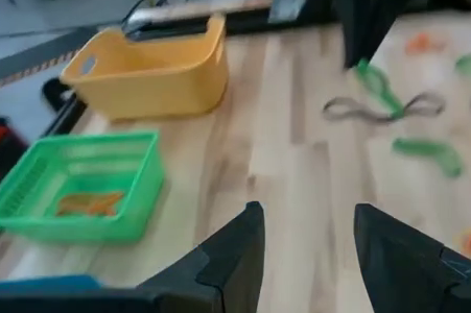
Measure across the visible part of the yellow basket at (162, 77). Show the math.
Actual span ~ 20.2 cm
Edge pixels: (64, 82), (226, 62)
Span in the image = sqrt((226 - 64)**2 + (82 - 62)**2) = 163 px
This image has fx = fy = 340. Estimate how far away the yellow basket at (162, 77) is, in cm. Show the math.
Depth = focal length * actual span / span in the image = 340 * 20.2 / 163 = 42.1 cm
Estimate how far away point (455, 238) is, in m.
0.29
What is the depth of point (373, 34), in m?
0.24
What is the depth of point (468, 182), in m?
0.32
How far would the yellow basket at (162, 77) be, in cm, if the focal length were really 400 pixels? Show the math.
Depth = focal length * actual span / span in the image = 400 * 20.2 / 163 = 49.6 cm
